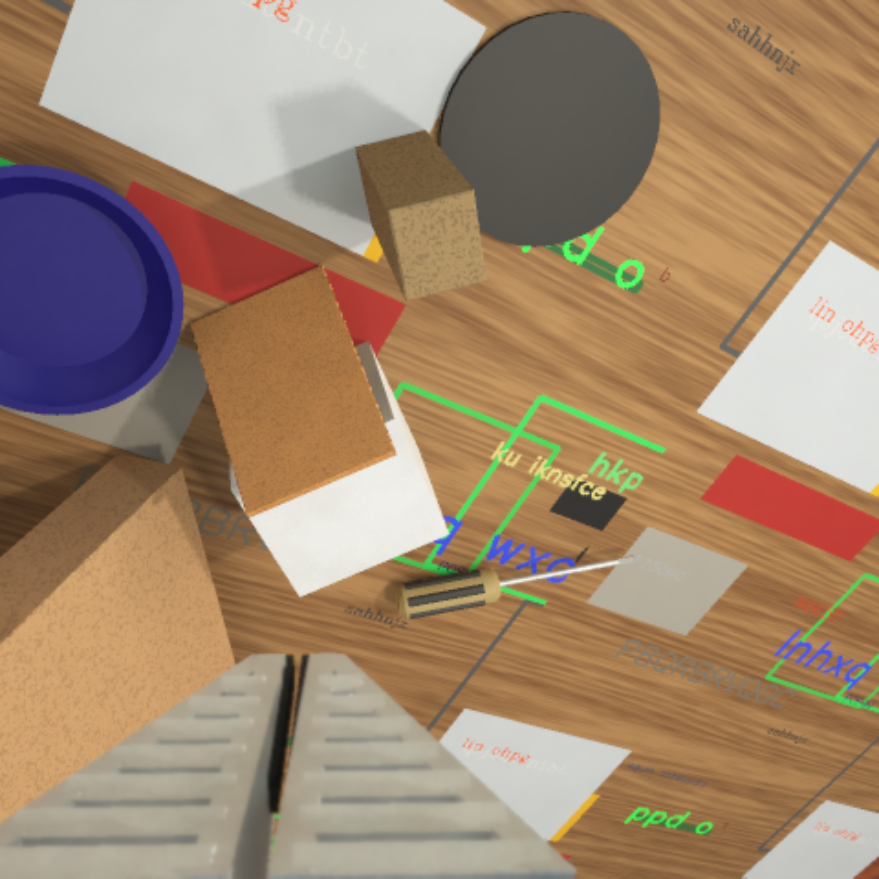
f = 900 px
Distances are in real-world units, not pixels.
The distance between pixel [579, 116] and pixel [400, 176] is 99 mm.
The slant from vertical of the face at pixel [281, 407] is 30 deg.
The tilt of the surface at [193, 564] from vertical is 34 deg.
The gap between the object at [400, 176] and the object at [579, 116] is 4 mm.
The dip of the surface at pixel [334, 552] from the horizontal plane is 0 deg.
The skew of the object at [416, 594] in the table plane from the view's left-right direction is 3 deg.
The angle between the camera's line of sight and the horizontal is 55 deg.
